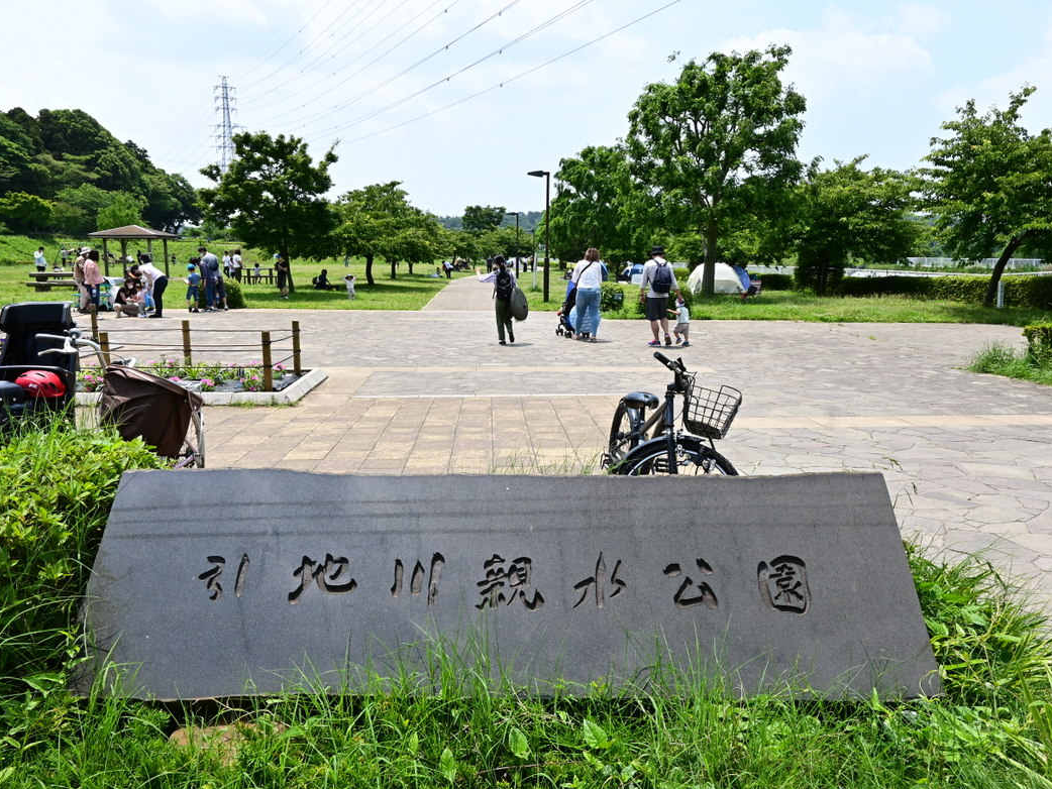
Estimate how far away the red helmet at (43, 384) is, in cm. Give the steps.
Edge pixels: (15, 382), (66, 386)
True size ≈ 29.3 cm
Size in the image = √((66 − 15)² + (386 − 382)²) = 51 px
Focal length ≈ 780 px
Distance = focal length × true size / size in the image = 780 × 29.3 / 51 = 448.1 cm
